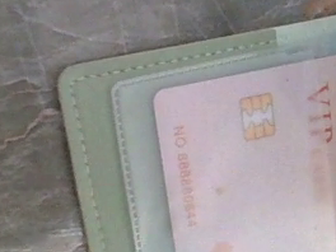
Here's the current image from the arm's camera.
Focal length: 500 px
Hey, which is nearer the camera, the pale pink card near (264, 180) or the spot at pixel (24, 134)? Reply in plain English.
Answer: Of the two, the pale pink card near (264, 180) and the spot at pixel (24, 134), the one nearest the camera is the spot at pixel (24, 134).
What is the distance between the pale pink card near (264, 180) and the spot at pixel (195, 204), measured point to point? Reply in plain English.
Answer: Going straight from the pale pink card near (264, 180) to the spot at pixel (195, 204) covers 0.8 inches.
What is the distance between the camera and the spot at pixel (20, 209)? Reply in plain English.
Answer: Seen from the camera, the spot at pixel (20, 209) lies at a depth of 4.9 inches.
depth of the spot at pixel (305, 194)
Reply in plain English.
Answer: The spot at pixel (305, 194) lies at roughly 5.7 inches from the camera.
